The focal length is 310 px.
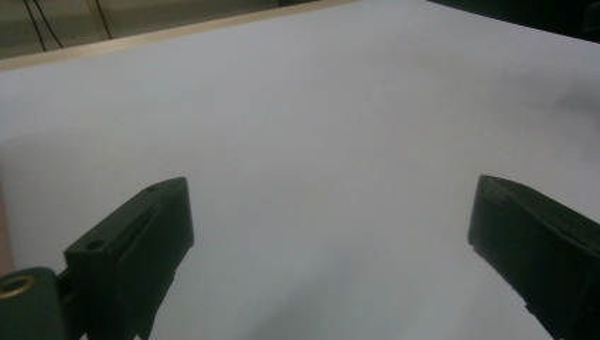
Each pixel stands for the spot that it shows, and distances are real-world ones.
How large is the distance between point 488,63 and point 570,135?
15.4cm

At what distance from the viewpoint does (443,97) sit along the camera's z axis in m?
0.311

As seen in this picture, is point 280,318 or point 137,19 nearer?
point 280,318

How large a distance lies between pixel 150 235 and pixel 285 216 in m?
0.121

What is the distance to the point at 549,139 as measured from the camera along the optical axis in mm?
264

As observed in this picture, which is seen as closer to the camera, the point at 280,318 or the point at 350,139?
the point at 280,318

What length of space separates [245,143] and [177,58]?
7.03 inches

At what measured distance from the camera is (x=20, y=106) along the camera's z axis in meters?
0.262

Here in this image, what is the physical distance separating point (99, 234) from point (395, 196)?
17.6 cm

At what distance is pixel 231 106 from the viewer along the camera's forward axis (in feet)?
0.910

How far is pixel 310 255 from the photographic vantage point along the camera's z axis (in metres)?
0.169

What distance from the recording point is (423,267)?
0.546ft

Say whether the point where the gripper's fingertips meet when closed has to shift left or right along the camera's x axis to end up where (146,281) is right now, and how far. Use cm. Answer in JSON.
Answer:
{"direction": "left", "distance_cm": 4.4}

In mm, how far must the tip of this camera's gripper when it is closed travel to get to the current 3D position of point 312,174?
103

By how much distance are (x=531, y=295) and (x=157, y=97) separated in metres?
0.300

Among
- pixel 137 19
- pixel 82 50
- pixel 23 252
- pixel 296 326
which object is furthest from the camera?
pixel 137 19

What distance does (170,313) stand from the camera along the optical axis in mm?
142

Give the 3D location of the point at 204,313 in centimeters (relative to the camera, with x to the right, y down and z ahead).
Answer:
(-4.5, 6.7, 14.3)

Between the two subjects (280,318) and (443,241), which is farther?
(443,241)

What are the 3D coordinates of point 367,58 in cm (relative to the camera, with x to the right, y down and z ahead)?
(8.1, -13.5, 37.2)

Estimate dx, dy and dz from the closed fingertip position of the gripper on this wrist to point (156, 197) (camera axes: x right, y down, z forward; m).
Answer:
(-0.046, 0.000, -0.035)

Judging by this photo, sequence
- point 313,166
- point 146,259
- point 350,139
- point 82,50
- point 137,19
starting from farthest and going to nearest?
point 137,19
point 82,50
point 350,139
point 313,166
point 146,259

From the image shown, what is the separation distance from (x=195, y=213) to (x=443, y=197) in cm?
16.1

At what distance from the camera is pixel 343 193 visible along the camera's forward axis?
0.205m

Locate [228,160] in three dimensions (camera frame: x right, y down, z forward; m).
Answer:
(-0.052, -0.007, 0.224)

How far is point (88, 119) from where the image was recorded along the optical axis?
0.254m

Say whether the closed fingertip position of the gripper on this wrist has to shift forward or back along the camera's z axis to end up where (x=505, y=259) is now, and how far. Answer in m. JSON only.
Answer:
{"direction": "back", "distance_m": 0.035}
